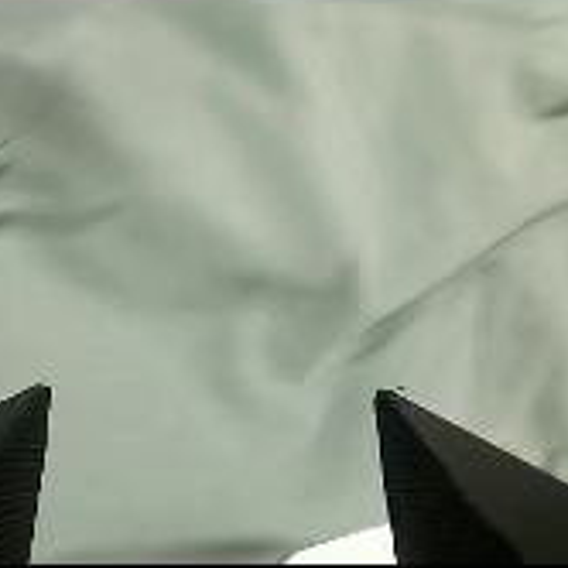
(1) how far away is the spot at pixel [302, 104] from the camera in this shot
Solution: 34.7 cm
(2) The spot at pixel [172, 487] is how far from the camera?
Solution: 32.3 cm
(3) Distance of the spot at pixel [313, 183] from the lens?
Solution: 35.2 cm
